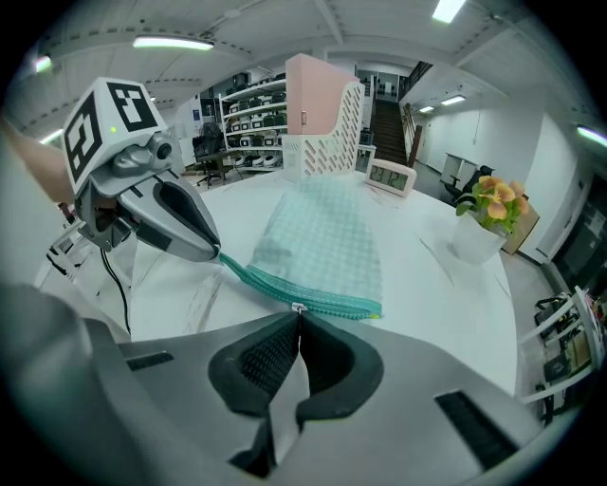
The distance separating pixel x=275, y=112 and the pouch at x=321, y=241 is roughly 341 cm.
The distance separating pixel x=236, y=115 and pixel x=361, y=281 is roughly 390 cm.
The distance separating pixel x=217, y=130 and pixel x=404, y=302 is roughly 500 cm.
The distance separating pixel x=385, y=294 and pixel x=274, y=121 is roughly 322 cm.
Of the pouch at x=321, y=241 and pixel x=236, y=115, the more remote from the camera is pixel x=236, y=115.
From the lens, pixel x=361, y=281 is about 13 cm away.
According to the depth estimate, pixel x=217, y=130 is 309 cm from the camera.
